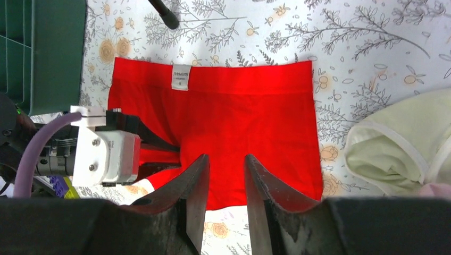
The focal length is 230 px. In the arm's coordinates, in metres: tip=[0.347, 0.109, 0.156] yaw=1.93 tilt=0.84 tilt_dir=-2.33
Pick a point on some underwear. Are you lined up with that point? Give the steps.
Underwear: at (241, 113)
Where the gripper would land if it went straight down: (281, 129)
Offset right in the picture: about -0.053 m
Offset up in the picture: about 0.018 m
Picture right, in the arm's axes = (cos(yaw), sin(yaw)) = (cos(1.93), sin(1.93)) = (-0.352, 0.936)
Picture up, in the arm's axes = (-sin(yaw), cos(yaw)) = (-0.936, -0.352)
Move = offset right * picture right + offset up * picture up = -0.053 * (-0.352, 0.936) + 0.018 * (-0.936, -0.352) = (0.002, -0.056) m
Target = tip + move = (0.347, 0.109) + (0.002, -0.056) = (0.349, 0.053) m
Length of the move = sqrt(0.002^2 + (-0.056)^2) = 0.056 m
Lined up (within 0.02 m)? 0.056 >= 0.02, so no
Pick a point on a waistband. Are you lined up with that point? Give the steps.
Waistband: at (284, 79)
Where the gripper would land if it went straight down: (281, 129)
Offset right in the picture: about 0.001 m
Offset up in the picture: about 0.060 m
Picture right, in the arm's axes = (cos(yaw), sin(yaw)) = (cos(1.93), sin(1.93)) = (-0.352, 0.936)
Picture up, in the arm's axes = (-sin(yaw), cos(yaw)) = (-0.936, -0.352)
Move = offset right * picture right + offset up * picture up = 0.001 * (-0.352, 0.936) + 0.060 * (-0.936, -0.352) = (-0.057, -0.020) m
Target = tip + move = (0.347, 0.109) + (-0.057, -0.020) = (0.290, 0.089) m
Length of the move = sqrt((-0.057)^2 + (-0.020)^2) = 0.060 m
Lined up (within 0.02 m)? 0.060 >= 0.02, so no
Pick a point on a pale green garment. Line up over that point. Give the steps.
Pale green garment: at (398, 142)
Where the gripper would land if it went straight down: (281, 129)
Offset right in the picture: about 0.115 m
Offset up in the picture: about -0.003 m
Picture right, in the arm's axes = (cos(yaw), sin(yaw)) = (cos(1.93), sin(1.93)) = (-0.352, 0.936)
Picture up, in the arm's axes = (-sin(yaw), cos(yaw)) = (-0.936, -0.352)
Move = offset right * picture right + offset up * picture up = 0.115 * (-0.352, 0.936) + (-0.003) * (-0.936, -0.352) = (-0.038, 0.109) m
Target = tip + move = (0.347, 0.109) + (-0.038, 0.109) = (0.309, 0.218) m
Length of the move = sqrt((-0.038)^2 + 0.109^2) = 0.115 m
Already lined up (within 0.02 m)? 0.115 >= 0.02, so no
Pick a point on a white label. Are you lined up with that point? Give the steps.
White label: at (181, 69)
Where the gripper would land if it went straight down: (281, 129)
Offset right in the picture: about -0.149 m
Offset up in the picture: about 0.082 m
Picture right, in the arm's axes = (cos(yaw), sin(yaw)) = (cos(1.93), sin(1.93)) = (-0.352, 0.936)
Picture up, in the arm's axes = (-sin(yaw), cos(yaw)) = (-0.936, -0.352)
Move = offset right * picture right + offset up * picture up = -0.149 * (-0.352, 0.936) + 0.082 * (-0.936, -0.352) = (-0.024, -0.168) m
Target = tip + move = (0.347, 0.109) + (-0.024, -0.168) = (0.323, -0.059) m
Length of the move = sqrt((-0.024)^2 + (-0.168)^2) = 0.170 m
Lined up (within 0.02 m)? 0.170 >= 0.02, so no
